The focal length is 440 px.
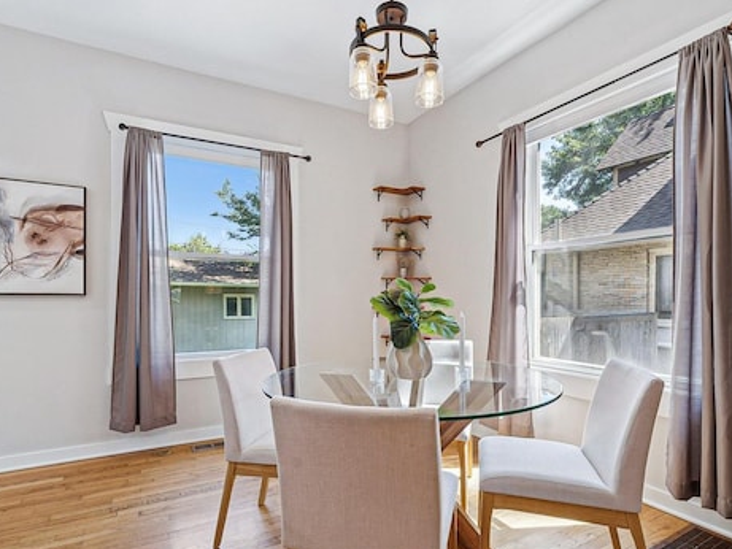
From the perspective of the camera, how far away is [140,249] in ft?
10.1

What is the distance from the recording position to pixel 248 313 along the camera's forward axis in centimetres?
366

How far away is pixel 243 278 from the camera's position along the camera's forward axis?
3641 mm

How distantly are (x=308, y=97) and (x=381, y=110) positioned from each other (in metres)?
1.98

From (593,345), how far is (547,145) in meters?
1.36

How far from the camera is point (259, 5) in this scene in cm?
277

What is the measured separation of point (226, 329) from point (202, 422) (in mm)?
743

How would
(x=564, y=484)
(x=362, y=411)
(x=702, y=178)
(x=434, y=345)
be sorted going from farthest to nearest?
(x=434, y=345) > (x=702, y=178) > (x=564, y=484) > (x=362, y=411)

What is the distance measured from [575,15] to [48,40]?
3357 millimetres

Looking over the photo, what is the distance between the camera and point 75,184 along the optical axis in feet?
9.98

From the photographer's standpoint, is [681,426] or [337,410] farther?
[681,426]

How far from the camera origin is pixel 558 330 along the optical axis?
9.50 feet

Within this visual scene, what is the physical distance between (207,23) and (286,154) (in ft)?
3.42

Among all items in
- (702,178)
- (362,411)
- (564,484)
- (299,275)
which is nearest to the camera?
(362,411)

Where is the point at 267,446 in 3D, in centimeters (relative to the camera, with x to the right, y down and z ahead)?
(-42, 75, 187)

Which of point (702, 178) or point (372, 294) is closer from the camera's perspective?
point (702, 178)

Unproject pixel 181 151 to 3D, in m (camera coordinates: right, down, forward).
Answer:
(-1.40, -0.93, 3.44)

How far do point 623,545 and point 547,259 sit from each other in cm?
171

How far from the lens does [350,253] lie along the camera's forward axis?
402 centimetres

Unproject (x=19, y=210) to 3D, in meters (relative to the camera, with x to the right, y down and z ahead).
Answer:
(-2.19, -0.40, 2.85)

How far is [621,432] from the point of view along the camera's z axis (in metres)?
1.56

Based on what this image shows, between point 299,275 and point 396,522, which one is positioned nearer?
point 396,522

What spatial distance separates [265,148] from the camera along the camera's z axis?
143 inches
